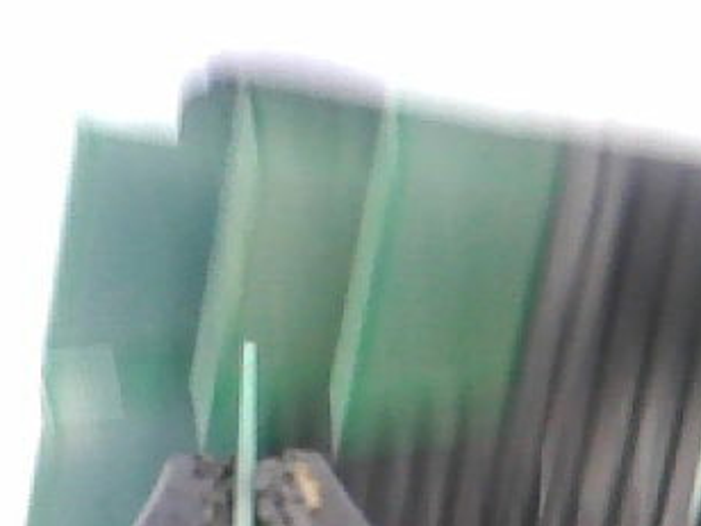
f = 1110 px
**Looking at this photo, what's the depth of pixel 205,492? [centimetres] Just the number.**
11.4

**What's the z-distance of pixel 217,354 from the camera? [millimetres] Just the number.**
229

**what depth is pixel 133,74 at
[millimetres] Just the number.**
344

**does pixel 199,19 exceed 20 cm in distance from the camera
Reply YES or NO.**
YES

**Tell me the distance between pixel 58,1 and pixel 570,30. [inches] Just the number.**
6.2

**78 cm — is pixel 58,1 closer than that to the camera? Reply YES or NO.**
YES

